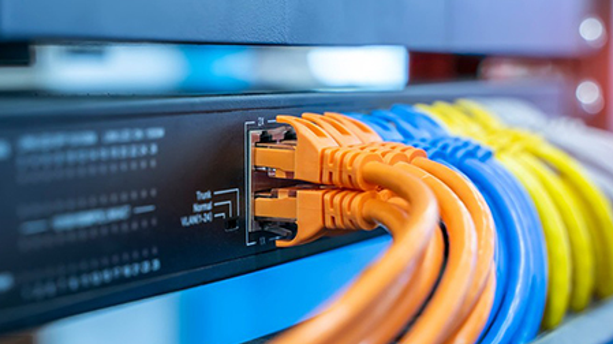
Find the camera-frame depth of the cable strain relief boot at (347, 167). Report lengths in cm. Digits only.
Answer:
30.5
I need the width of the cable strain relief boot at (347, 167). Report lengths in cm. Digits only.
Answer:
1.1
